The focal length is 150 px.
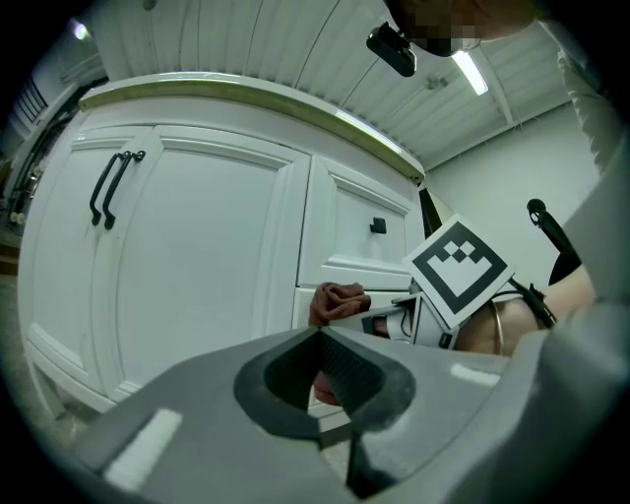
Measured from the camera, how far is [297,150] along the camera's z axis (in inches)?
9.05

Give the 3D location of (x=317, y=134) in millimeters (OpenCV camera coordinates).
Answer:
(4, -242, 256)

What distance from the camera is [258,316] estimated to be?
6.67 inches

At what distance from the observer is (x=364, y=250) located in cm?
25.5

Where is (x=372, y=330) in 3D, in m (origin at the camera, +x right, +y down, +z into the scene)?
(0.054, 0.074, 0.126)

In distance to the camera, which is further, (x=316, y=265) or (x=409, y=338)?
(x=316, y=265)

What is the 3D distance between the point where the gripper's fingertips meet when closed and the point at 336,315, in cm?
4.6

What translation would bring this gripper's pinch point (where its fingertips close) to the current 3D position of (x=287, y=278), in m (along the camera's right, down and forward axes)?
(-0.044, -0.019, 0.081)

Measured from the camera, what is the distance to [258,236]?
0.615 ft

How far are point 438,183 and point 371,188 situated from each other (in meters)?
3.059

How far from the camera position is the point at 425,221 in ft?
5.387

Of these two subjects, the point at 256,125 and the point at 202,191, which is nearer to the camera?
the point at 202,191

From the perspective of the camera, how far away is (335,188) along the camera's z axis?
24.3cm

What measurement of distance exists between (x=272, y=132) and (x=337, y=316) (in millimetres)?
306

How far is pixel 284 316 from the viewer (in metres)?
0.181

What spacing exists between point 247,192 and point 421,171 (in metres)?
0.466

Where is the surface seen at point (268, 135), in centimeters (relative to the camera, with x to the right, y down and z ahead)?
(-8.2, -20.3, 21.1)

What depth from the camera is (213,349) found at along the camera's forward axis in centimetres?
14.1

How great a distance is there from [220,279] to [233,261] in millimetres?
28

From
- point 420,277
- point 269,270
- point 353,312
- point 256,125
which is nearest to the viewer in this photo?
point 420,277

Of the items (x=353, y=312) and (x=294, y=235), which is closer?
(x=353, y=312)

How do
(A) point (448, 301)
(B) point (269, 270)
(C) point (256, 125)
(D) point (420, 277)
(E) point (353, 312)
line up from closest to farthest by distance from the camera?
(A) point (448, 301) → (D) point (420, 277) → (E) point (353, 312) → (B) point (269, 270) → (C) point (256, 125)

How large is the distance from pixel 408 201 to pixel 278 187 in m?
0.320

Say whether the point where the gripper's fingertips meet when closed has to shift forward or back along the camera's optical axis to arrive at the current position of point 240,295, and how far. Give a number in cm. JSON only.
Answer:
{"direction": "forward", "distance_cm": 5.7}

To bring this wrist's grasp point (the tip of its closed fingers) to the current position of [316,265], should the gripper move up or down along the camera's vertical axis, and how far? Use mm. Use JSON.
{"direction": "up", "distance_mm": 35}

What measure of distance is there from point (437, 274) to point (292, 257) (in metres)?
0.161

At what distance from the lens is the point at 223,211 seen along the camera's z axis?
0.173 meters
